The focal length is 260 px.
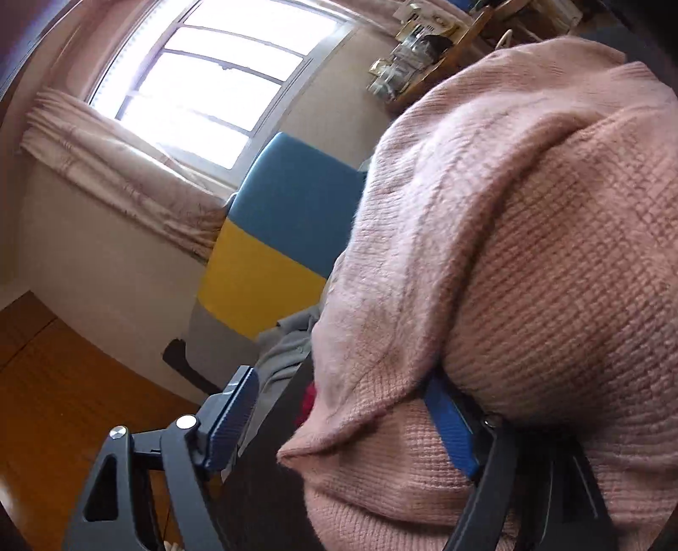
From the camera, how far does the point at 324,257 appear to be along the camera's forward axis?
37.62 inches

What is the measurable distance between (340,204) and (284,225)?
0.222 m

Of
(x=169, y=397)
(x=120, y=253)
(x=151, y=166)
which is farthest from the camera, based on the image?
(x=169, y=397)

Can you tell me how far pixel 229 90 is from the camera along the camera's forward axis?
97.2cm

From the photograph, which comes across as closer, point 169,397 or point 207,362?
point 207,362

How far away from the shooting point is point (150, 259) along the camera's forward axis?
1072 millimetres

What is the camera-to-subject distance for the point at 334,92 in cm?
102.0

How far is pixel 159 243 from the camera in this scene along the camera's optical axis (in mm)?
1054

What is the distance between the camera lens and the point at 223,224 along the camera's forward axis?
0.955 m

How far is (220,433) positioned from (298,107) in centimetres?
138.1

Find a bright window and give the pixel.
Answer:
(211, 72)

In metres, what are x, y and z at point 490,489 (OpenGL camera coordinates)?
(0.039, -0.051, -0.045)

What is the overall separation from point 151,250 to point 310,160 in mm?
906

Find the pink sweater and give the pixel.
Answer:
[530,237]

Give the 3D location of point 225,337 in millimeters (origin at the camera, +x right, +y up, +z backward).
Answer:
(-499, -186, -1048)

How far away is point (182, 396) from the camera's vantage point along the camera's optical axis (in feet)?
4.553

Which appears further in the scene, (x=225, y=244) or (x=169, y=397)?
(x=169, y=397)

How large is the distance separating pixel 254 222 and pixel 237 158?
0.476 meters

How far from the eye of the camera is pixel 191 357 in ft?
3.591
